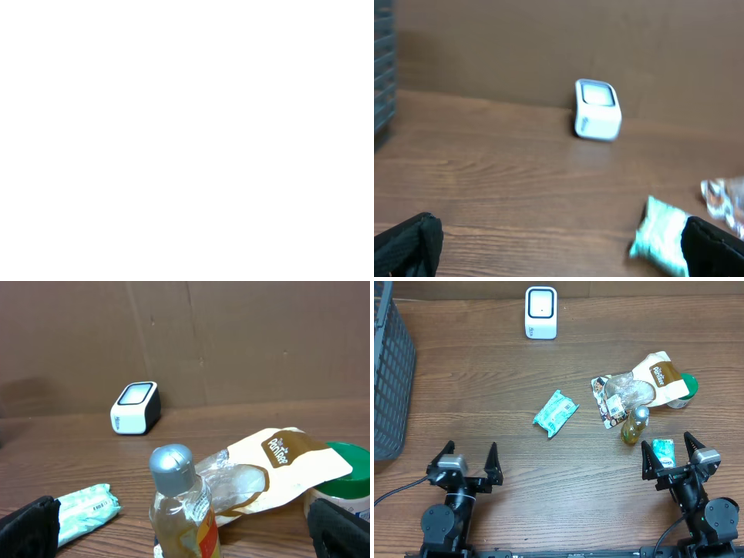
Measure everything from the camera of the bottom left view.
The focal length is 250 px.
- the green-lidded jar at column 346, row 476 lateral offset from the jaws: right 14.5 cm
- fingertips → the teal packet at column 88, row 509: 29.9 cm
- hand lateral shift for the tan pouch at column 284, row 466: right 10.3 cm
- jaw tips to the tan pouch at column 284, row 466 forward along the gripper's axis: 15.8 cm
